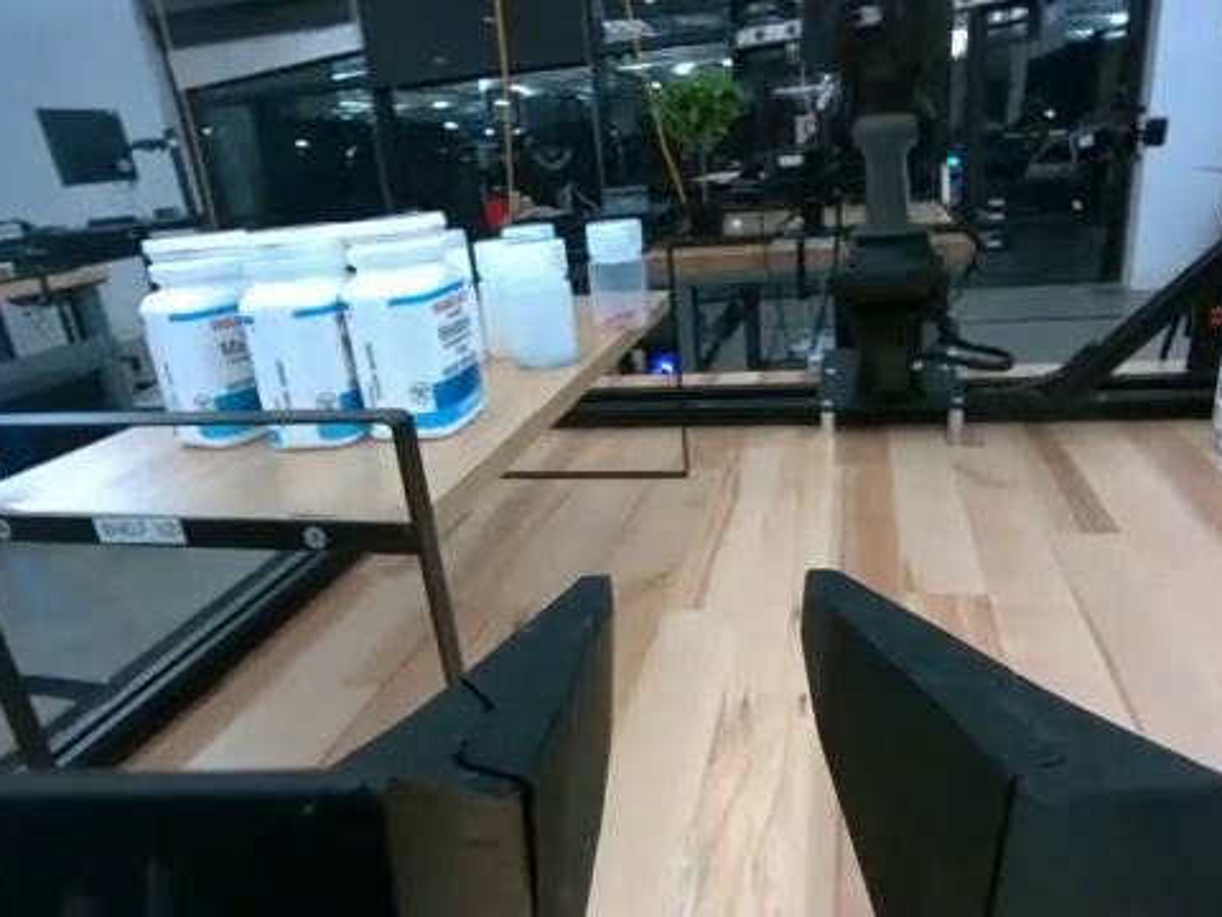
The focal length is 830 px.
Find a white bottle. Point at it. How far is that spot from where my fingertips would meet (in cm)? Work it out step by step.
Where the fingertips would meet: pixel (705, 612), depth ≈ 11.0 cm
White bottle: pixel (421, 360), depth ≈ 30.8 cm
Ahead = object depth - fingertip depth = 30.8 - 11.0 = 19.8 cm
Right of the fingertips ≈ -8.8 cm
Down from the fingertips ≈ -5.9 cm
Straight-line distance = √(ahead² + right² + down²) = √(19.8² + (-8.8)² + (-5.9)²) = 22.5 cm
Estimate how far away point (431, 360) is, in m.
0.312
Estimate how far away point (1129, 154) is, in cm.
196.1
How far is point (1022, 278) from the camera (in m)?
4.781
